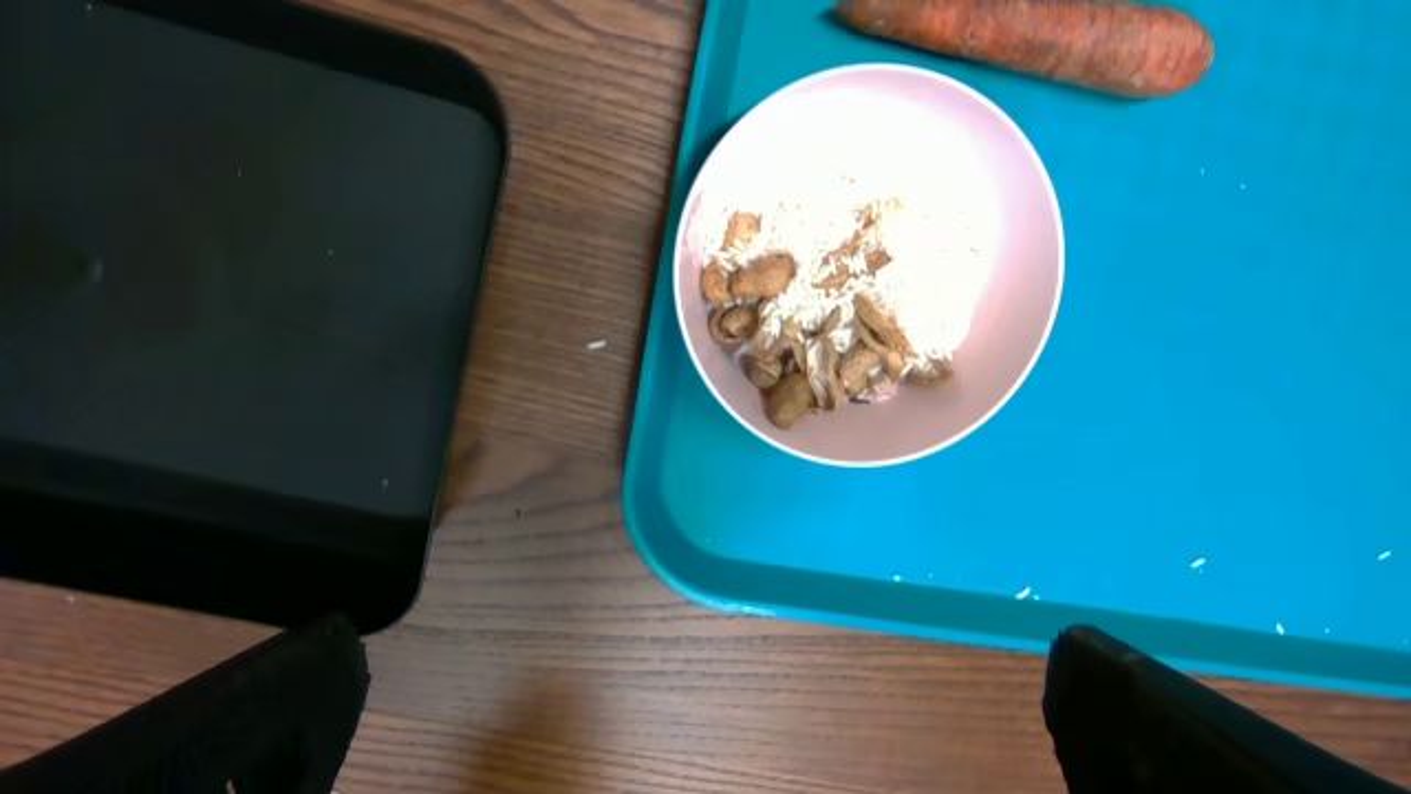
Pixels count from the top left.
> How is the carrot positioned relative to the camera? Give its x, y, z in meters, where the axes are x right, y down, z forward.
(0.133, -0.113, 0.228)
